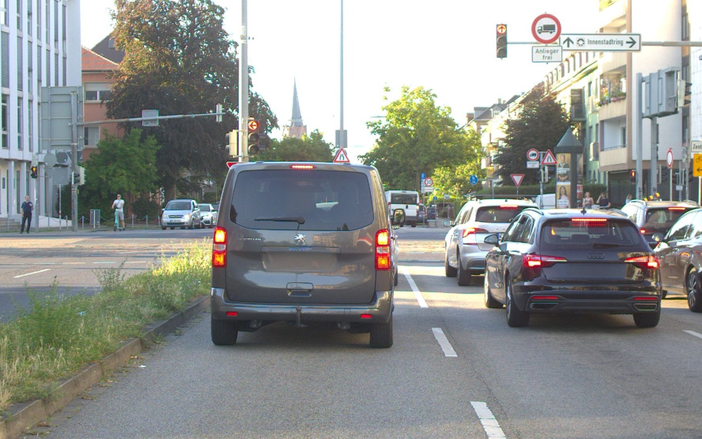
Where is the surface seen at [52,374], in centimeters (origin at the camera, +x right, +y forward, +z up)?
(-225, 1031, -116)

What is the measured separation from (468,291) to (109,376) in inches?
494

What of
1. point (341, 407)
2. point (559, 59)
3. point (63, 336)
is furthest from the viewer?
point (559, 59)

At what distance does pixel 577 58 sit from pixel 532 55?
107 cm

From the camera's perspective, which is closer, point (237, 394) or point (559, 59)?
point (237, 394)

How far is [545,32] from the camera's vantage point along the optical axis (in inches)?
1286

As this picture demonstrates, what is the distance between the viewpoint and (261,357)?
13275 mm

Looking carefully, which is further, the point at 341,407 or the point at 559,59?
the point at 559,59

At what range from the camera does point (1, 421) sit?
8.40 m

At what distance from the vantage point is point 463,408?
33.5 ft

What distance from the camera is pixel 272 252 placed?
43.7 ft

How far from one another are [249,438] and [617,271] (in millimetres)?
7691

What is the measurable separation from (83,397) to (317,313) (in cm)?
339

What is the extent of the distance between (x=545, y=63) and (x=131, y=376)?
22.5 meters

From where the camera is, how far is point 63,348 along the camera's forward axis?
1139cm

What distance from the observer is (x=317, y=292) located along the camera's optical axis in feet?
43.7

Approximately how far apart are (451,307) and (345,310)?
21.8 feet

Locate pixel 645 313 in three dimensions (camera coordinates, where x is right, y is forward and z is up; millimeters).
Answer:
(3318, 15466, -1051)

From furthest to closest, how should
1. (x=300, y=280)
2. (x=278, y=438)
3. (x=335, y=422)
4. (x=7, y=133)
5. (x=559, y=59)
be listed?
(x=7, y=133), (x=559, y=59), (x=300, y=280), (x=335, y=422), (x=278, y=438)

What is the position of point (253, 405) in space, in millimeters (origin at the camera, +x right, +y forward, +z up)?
(-724, 10228, -1376)

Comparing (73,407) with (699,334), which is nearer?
(73,407)

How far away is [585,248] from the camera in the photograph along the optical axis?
1563 cm

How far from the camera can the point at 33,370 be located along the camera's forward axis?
10.4m
